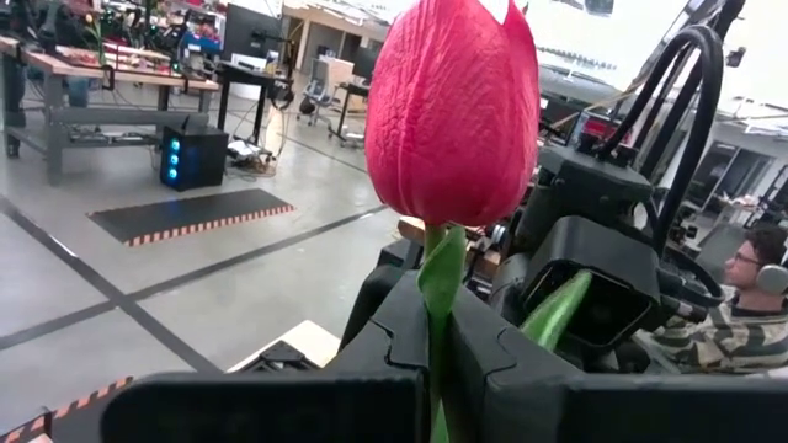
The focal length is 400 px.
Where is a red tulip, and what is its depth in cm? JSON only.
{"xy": [450, 111], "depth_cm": 7.7}
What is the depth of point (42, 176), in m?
2.94
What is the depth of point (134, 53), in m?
3.16
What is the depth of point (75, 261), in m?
2.23
